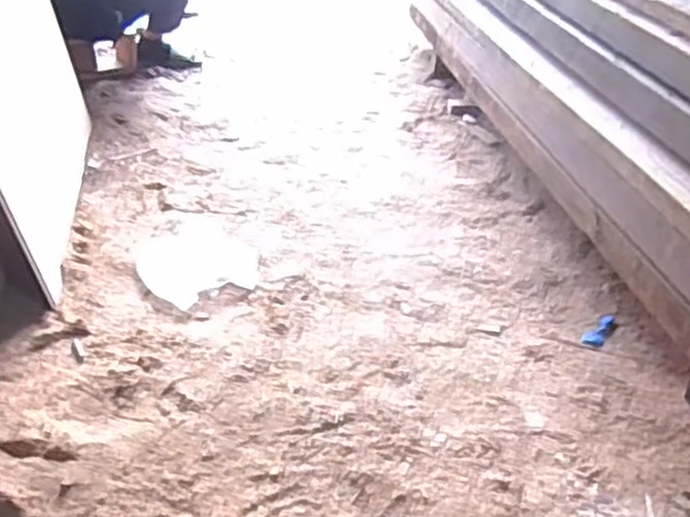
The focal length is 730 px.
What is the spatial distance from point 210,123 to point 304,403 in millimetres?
1109

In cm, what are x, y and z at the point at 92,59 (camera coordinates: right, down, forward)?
(-80.7, -63.6, 230.7)

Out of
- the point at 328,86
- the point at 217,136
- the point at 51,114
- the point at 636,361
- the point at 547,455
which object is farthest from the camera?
the point at 328,86

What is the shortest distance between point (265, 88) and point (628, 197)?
1.322m

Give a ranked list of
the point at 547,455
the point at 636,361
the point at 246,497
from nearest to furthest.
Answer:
the point at 246,497, the point at 547,455, the point at 636,361

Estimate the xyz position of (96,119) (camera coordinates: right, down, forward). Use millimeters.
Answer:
(-696, -390, 2021)

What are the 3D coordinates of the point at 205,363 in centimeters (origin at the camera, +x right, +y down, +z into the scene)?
(-24.7, 18.5, 127.8)

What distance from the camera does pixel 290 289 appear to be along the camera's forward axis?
1.508 m

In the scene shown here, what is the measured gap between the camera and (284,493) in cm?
106.8

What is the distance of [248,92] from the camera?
230.5 cm

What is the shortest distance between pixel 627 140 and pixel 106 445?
1.119m

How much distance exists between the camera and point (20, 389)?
3.893ft

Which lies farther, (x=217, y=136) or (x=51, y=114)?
(x=217, y=136)

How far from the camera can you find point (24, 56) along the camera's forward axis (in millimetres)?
1701

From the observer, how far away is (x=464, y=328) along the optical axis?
1441 millimetres

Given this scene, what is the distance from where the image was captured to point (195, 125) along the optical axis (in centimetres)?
205.4

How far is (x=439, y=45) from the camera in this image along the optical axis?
2.364 meters

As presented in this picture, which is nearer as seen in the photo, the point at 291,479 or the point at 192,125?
the point at 291,479

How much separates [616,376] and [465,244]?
495 mm

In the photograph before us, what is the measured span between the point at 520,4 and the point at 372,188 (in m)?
0.623

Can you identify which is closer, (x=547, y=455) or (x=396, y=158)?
(x=547, y=455)

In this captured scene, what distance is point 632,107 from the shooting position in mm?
1480

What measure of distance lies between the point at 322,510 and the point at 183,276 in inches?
25.05
